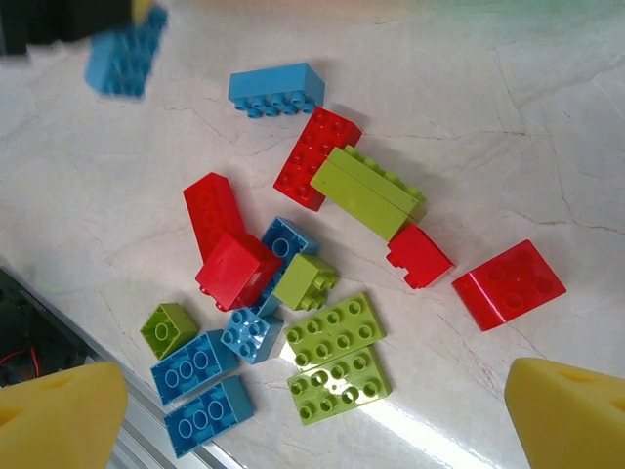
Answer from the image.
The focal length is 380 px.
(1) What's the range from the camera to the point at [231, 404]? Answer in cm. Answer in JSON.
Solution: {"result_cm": 26.2}
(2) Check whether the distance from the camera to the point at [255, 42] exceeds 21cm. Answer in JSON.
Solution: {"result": true}
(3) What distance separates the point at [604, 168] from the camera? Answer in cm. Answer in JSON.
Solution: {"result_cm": 20.2}
